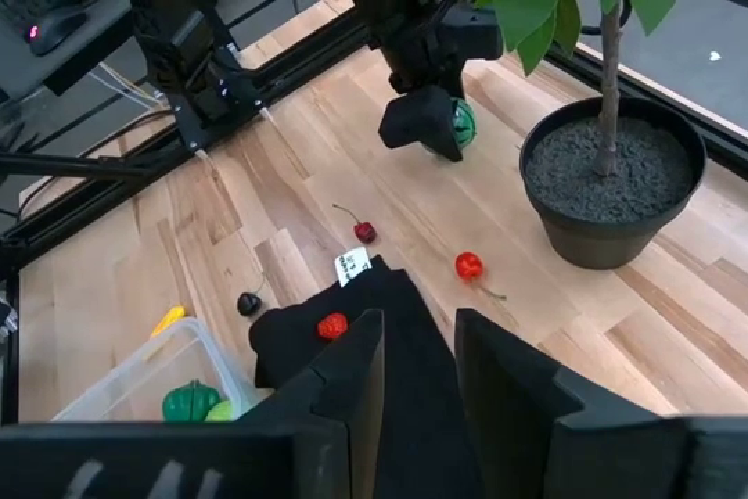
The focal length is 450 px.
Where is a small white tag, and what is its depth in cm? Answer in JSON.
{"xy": [353, 262], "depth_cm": 45.8}
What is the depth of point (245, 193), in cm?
57.1
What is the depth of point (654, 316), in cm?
34.8
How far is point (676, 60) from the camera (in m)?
1.630
